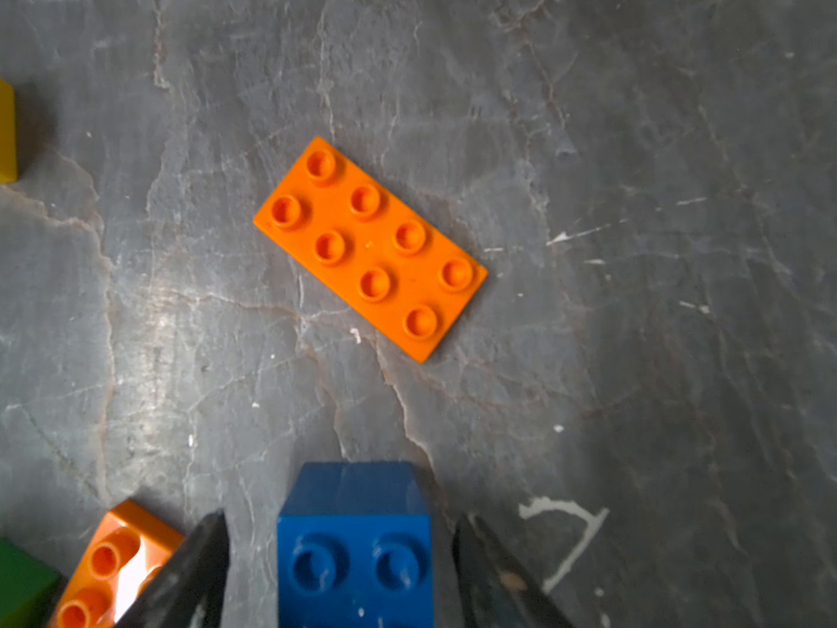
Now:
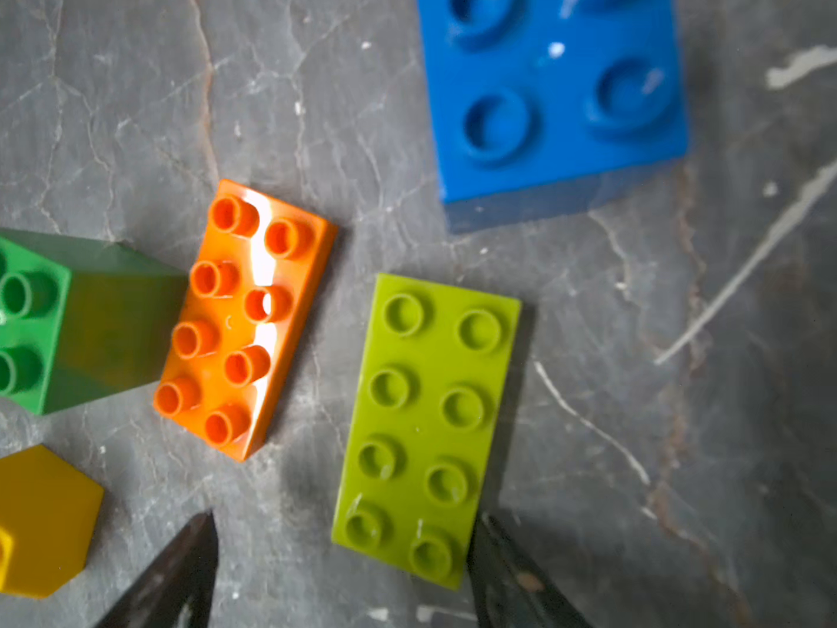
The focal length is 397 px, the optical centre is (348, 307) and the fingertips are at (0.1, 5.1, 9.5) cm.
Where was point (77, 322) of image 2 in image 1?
out of view
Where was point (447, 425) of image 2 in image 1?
out of view
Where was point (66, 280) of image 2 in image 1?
out of view
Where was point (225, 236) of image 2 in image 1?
[99, 581]
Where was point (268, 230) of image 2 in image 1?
[142, 581]
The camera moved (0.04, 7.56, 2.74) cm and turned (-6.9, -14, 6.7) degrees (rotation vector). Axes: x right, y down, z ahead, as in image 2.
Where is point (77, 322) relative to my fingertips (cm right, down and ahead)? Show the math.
Match in image 1: out of view, so can't triangulate
Estimated depth ≈ 8.9 cm
Right of the camera = (x - centre x) * depth / focal length = (77 - 348) * 8.9 / 397 = -6.1 cm
Down from the camera = (y - centre y) * depth / focal length = (322 - 307) * 8.9 / 397 = 0.3 cm
Offset = (right, down, depth) - fingertips = (-6.1, 0.3, 8.9) - (0.1, 5.1, 9.5) = (-6.2, -4.8, -0.6) cm
Between the fingers? no
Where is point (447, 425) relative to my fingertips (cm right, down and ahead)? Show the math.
Match in image 1: out of view, so can't triangulate
Estimated depth ≈ 8.4 cm
Right of the camera ≈ 2.1 cm
Down from the camera ≈ 2.3 cm
Offset = (right, down, depth) - fingertips = (2.1, 2.3, 8.4) - (0.1, 5.1, 9.5) = (2.0, -2.8, -1.1) cm
Between the fingers? no
